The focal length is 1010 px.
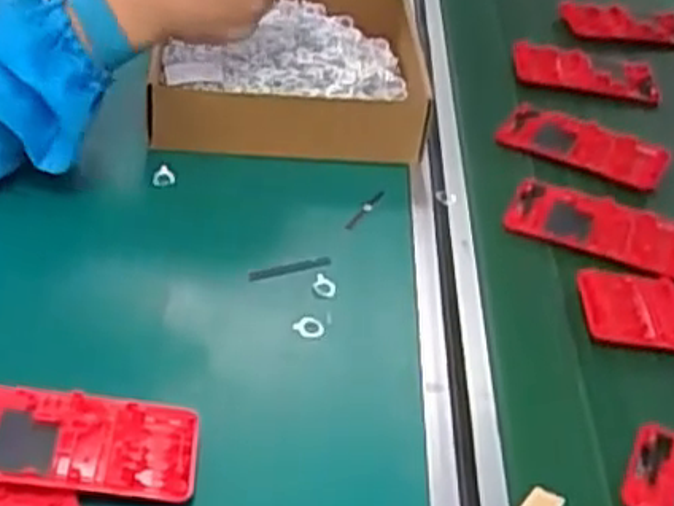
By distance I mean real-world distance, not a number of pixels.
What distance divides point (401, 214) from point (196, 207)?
0.452 ft

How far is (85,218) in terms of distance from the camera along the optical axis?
2.130 ft

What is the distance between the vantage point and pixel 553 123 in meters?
0.808

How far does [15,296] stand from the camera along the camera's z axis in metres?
0.603

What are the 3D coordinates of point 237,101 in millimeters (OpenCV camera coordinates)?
(-69, -106, 698)

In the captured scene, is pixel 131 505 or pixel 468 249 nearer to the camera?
pixel 131 505

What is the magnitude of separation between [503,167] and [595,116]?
0.136 meters

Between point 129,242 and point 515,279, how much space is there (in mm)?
254

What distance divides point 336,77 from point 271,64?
5.0 cm

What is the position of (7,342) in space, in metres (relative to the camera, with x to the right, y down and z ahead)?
(-0.195, 0.053, 0.590)

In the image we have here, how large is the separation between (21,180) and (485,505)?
1.168 ft

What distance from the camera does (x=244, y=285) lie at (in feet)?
2.009

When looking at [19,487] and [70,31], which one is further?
[70,31]

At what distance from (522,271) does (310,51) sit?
22.7 cm

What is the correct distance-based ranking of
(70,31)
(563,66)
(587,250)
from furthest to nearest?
(563,66), (587,250), (70,31)

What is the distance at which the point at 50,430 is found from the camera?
49.0cm

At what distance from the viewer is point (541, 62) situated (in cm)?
88.3

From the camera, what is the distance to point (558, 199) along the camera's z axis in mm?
725

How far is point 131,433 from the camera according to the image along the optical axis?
1.641ft

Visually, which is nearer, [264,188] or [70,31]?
[70,31]

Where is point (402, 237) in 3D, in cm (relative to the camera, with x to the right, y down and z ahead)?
(4.3, -1.0, 66.5)

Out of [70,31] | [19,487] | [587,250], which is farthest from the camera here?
[587,250]

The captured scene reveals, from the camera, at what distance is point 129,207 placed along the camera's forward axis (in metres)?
0.664
